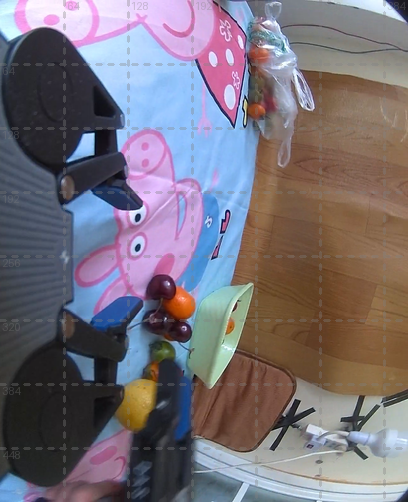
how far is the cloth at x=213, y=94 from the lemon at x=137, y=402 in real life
~14.2 inches.
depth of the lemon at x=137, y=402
~8.0 inches.
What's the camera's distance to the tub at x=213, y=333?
~13.2 inches.
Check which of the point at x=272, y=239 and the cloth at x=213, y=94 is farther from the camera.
The point at x=272, y=239.
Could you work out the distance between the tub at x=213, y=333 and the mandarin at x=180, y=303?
~4.9 inches.
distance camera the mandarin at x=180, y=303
~9.4 inches.
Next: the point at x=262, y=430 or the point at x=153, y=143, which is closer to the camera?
The point at x=153, y=143.
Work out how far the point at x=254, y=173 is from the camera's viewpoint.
~17.7 inches.
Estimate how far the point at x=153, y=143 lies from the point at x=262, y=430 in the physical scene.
~28.3 inches.
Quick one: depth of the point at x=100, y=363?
~3.5 inches.
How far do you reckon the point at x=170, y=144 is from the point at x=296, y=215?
~14.5 inches.
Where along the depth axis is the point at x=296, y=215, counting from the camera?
~18.6 inches.
